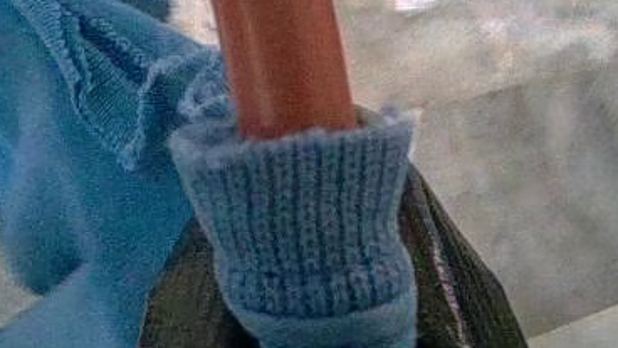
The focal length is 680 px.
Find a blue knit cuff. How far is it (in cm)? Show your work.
Position in the image: (298, 209)
Endpoints: (200, 220), (395, 217)
Size in the image = √((395 - 200)² + (220 - 217)²) = 195 px
Real size ≈ 1.7 cm
Depth = focal length · real size / size in the image = 680 · 1.7 / 195 = 5.9 cm
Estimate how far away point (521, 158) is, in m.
0.85
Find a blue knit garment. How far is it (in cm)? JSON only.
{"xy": [69, 86], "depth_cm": 11.0}
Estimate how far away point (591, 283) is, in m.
0.84
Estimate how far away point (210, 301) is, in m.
0.07
